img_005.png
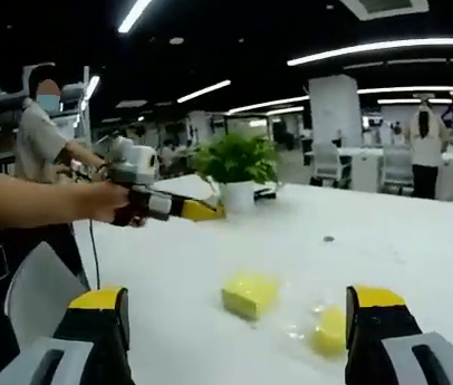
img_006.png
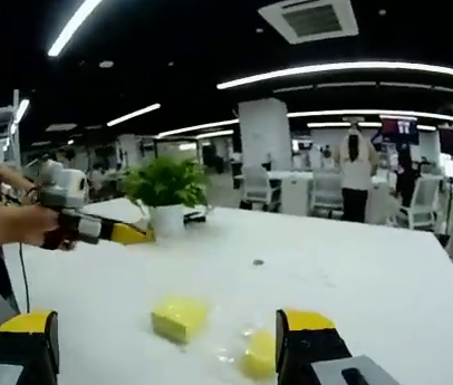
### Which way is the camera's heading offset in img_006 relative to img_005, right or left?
right

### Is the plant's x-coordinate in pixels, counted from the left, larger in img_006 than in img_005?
no

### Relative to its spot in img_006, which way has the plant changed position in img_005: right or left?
right

